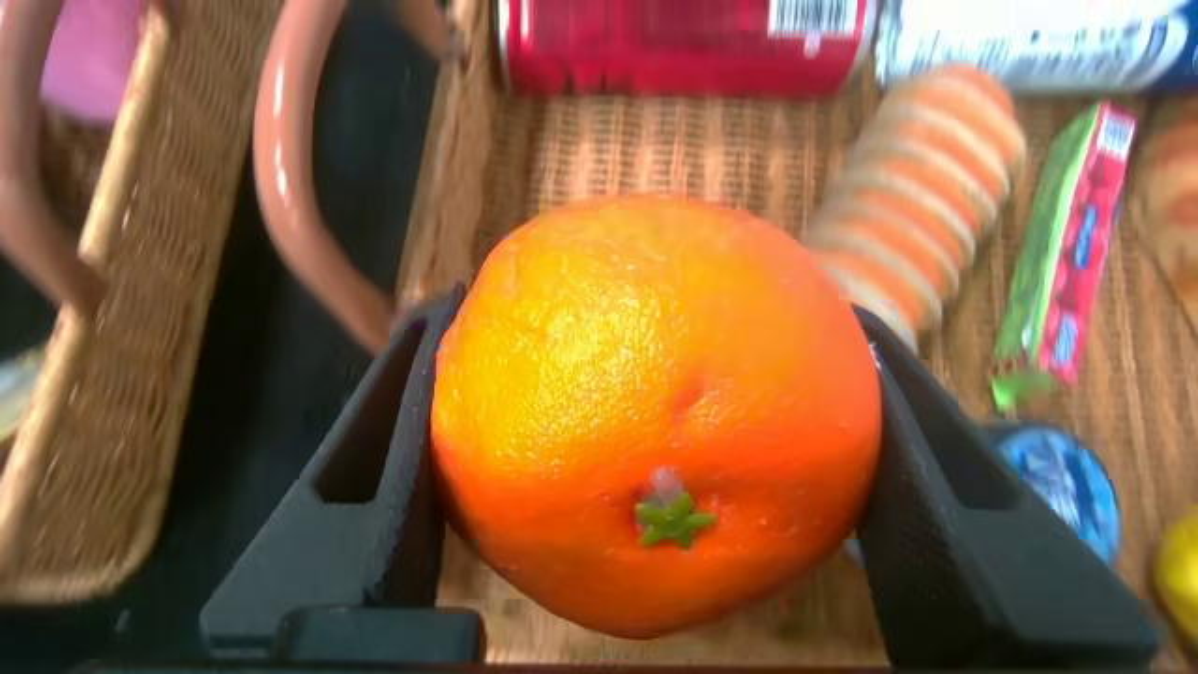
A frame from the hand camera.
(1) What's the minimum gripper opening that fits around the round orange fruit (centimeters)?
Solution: 6.9
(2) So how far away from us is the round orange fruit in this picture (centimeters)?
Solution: 7.9
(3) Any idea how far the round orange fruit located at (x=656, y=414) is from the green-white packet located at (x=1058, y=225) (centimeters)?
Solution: 25.2
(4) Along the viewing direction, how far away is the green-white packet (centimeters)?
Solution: 24.5
